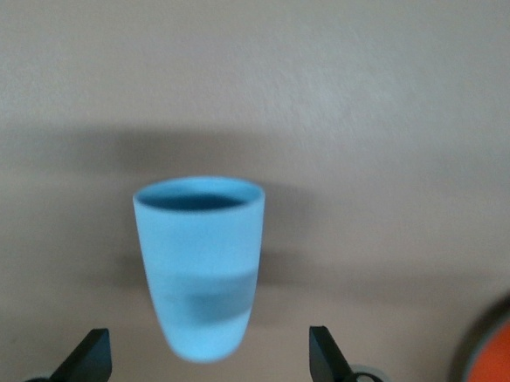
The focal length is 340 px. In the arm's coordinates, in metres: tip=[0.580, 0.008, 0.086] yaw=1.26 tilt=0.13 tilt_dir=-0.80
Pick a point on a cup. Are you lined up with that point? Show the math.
Cup: pixel (201, 265)
Where the gripper would land: (216, 300)
Error right in the picture: about -0.008 m
Error up in the picture: about 0.024 m
Picture right, in the arm's axes = (cos(yaw), sin(yaw)) = (cos(1.26), sin(1.26)) = (0.306, 0.952)
Picture up, in the arm's axes = (-sin(yaw), cos(yaw)) = (-0.952, 0.306)
Move = error right * picture right + error up * picture up = -0.008 * (0.306, 0.952) + 0.024 * (-0.952, 0.306) = (-0.025, 0.000) m
Goal = tip + move = (0.580, 0.008) + (-0.025, 0.000) = (0.555, 0.008) m
Length of the move = sqrt((-0.025)^2 + 0.000^2) = 0.025 m
Lined up (within 0.02 m)? 0.025 >= 0.02, so no
